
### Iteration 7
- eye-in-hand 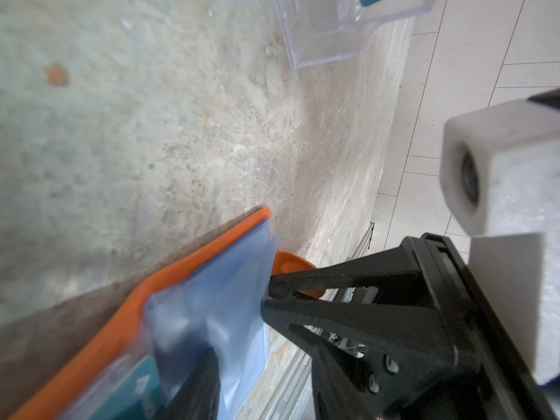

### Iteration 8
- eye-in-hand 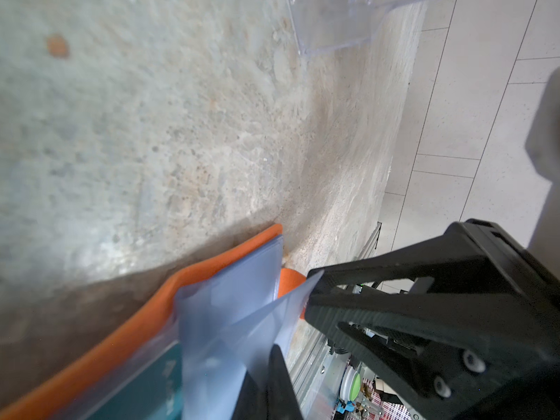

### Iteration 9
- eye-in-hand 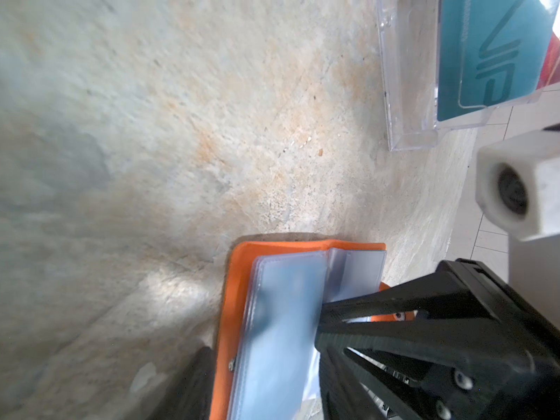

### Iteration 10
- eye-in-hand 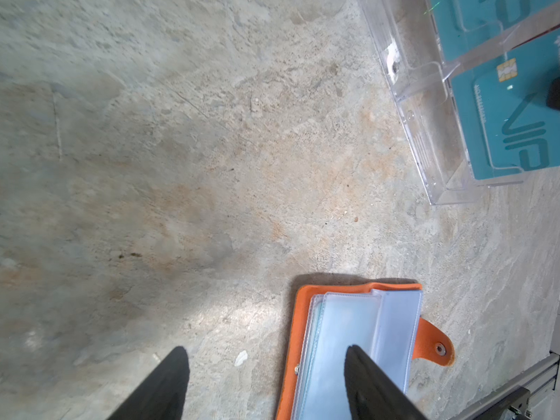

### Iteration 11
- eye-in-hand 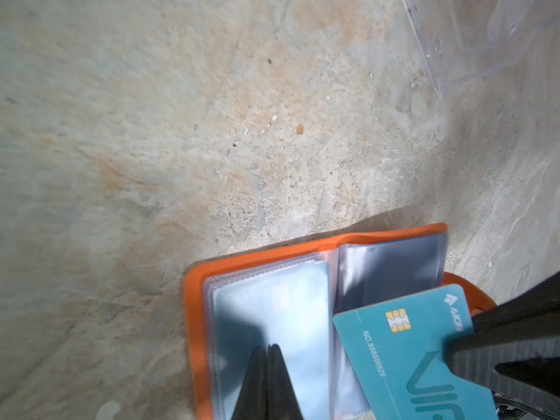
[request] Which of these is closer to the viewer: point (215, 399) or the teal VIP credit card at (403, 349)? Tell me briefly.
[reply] Point (215, 399), it seems.
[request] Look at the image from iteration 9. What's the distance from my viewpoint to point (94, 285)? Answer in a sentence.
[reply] I'd say 6.0 cm.
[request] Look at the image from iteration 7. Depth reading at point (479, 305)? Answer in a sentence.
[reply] It's 10.8 cm away.
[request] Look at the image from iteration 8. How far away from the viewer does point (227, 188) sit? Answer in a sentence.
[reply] Point (227, 188) sits about 8.9 cm away.
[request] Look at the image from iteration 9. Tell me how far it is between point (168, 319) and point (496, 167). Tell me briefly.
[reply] ~13.7 cm
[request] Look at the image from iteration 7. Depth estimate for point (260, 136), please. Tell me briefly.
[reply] 10.7 cm, roughly.
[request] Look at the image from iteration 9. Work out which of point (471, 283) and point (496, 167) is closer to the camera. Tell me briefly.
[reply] Closer: point (496, 167)
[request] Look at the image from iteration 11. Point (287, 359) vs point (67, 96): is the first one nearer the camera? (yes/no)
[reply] no
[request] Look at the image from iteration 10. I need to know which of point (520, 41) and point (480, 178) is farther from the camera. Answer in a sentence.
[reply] Point (480, 178) is farther.
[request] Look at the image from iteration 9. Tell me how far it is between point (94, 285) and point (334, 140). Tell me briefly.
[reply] approx 12.2 cm
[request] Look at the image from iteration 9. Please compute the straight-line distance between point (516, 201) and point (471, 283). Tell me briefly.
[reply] 5.2 cm
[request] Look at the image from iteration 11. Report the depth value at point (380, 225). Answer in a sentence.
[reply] It's roughly 13.6 cm from the lens.
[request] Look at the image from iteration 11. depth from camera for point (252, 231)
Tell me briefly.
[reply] Approximately 9.3 cm.
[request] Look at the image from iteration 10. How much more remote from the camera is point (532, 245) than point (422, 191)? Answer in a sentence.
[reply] I'd say 16.6 cm.
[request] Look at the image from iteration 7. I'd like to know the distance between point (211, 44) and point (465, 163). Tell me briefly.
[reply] Around 9.0 cm.
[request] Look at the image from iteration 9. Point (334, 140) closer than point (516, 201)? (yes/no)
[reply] no
